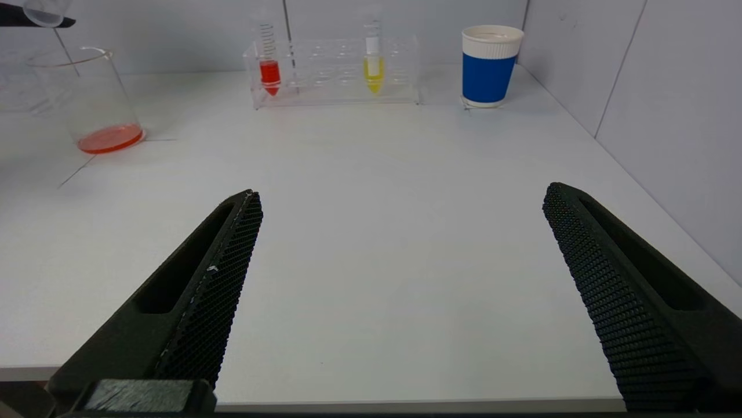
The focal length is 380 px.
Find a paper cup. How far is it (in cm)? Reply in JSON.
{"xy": [490, 45], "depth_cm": 45.8}
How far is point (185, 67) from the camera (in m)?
0.679
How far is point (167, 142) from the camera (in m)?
0.469
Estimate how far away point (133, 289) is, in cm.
28.2
